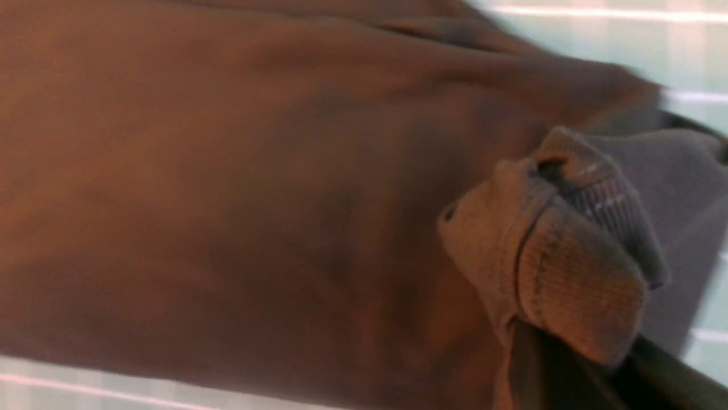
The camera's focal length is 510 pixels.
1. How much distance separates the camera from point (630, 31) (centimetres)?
27.3 cm.
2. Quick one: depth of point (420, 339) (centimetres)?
Looks like 28.6 cm.
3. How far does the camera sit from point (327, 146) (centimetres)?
It's 28.8 cm away.
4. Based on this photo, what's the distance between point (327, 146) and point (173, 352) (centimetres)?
~15.1 cm
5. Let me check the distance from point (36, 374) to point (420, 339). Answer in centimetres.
roughly 24.6 cm
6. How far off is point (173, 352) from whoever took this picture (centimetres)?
The depth is 30.4 cm.
